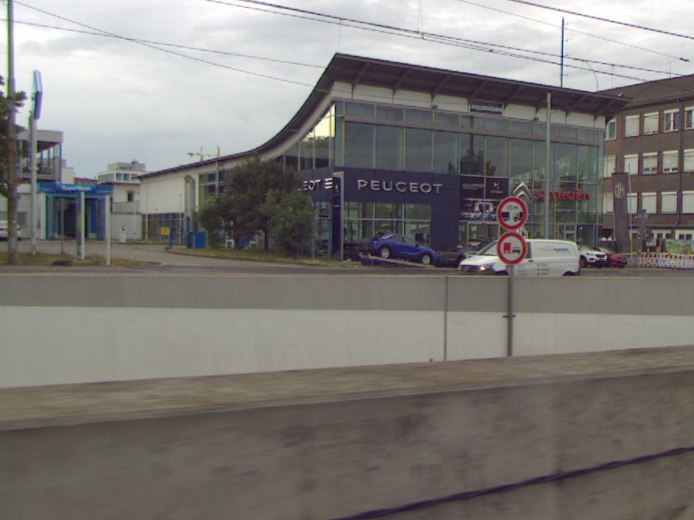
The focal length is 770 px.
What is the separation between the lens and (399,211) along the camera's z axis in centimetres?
4923

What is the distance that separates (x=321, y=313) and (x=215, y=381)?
1930mm

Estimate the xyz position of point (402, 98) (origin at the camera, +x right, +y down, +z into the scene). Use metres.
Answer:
(3.58, -9.92, 49.00)

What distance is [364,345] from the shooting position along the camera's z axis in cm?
1271

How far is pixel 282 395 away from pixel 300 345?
787mm

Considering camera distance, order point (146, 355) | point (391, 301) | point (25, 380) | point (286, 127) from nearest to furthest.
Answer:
point (25, 380) → point (146, 355) → point (391, 301) → point (286, 127)

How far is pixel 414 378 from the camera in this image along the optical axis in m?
13.1

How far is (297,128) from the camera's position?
51101 millimetres

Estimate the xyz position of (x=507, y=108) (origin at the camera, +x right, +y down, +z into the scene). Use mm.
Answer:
(11323, -10206, 53267)

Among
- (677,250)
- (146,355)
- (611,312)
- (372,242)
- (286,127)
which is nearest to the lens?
(146,355)

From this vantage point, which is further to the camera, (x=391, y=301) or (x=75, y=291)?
(x=391, y=301)

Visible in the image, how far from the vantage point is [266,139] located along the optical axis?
180 ft

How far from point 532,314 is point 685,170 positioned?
210 feet

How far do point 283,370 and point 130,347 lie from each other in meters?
2.36

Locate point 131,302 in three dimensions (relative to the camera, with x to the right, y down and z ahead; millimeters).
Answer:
(-3005, 579, 10999)

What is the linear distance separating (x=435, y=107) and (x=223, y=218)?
15651 millimetres

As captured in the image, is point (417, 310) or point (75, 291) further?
point (417, 310)

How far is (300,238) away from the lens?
4301 cm

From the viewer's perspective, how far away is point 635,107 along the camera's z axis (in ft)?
250

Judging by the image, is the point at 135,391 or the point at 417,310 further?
the point at 417,310

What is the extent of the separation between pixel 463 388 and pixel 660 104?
68.4 meters

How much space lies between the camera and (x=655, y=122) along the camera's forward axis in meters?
74.0

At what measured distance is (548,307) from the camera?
47.4ft
